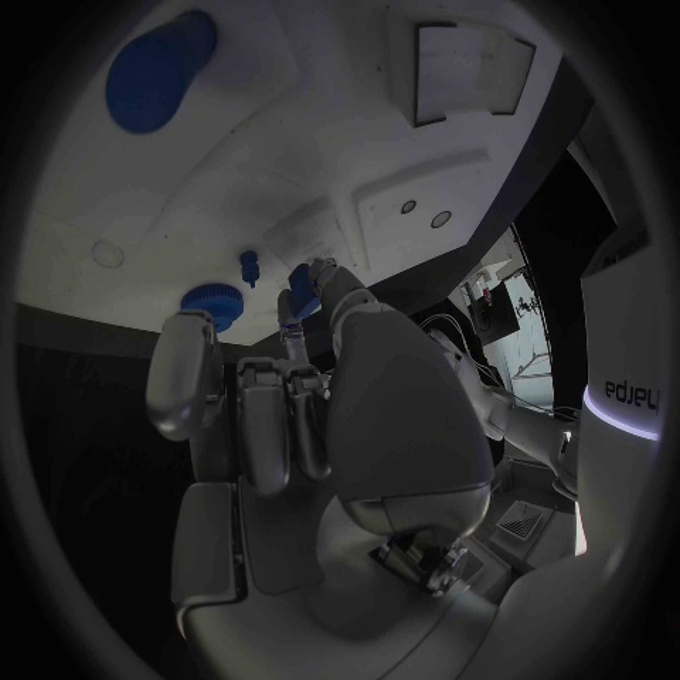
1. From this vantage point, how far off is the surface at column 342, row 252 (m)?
About 0.162 metres.
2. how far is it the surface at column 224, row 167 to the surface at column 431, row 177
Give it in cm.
About 13.1 centimetres.
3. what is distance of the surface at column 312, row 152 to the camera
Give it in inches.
About 3.2 inches.
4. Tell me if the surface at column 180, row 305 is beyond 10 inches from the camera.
No.
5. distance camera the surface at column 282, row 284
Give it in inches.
About 7.4 inches.
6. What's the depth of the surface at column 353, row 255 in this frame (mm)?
About 180 millimetres.
